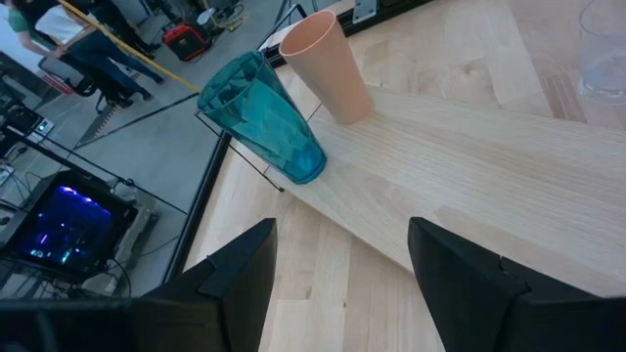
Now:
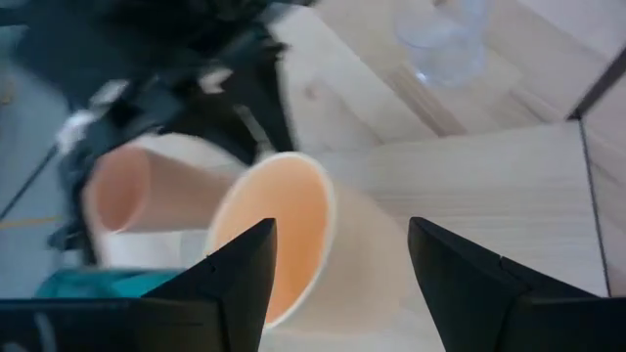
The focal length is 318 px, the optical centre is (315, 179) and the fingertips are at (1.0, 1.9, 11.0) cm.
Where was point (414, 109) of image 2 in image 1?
[553, 107]
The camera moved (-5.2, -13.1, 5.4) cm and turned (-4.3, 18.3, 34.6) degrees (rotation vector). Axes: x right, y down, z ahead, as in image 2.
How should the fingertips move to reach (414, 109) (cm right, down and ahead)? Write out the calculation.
In image 1: (553, 107)
Lens distortion: small
Without the rotation = (553, 107) rotated by (4.3, -18.3, -34.6) degrees = (355, 11)
Parallax in y = 11 − 109 = -98 px
Pixels from centre = 11 − 179 = -168 px
Depth = (focal length × move down − pixels from centre × move ahead) / parallax = (318 × (-13.1) − (-168) × 5.4) / (-98) = (-4165.8 − (-907.2)) / (-98) = -3258.6 / (-98) = 33.3 cm
Right of the camera = (x − centre x) × depth / focal length = (414 − 315) × 33.3 / 318 = 10.4 cm
Down from the camera = (y − centre y) × depth / focal length = (109 − 179) × 33.3 / 318 = -7.3 cm
Offset = (right, down, depth) − fingertips = (10.4, -7.3, 33.3) − (1.0, 1.9, 11.0) = (9.4, -9.2, 22.3) cm
Between the fingers? no
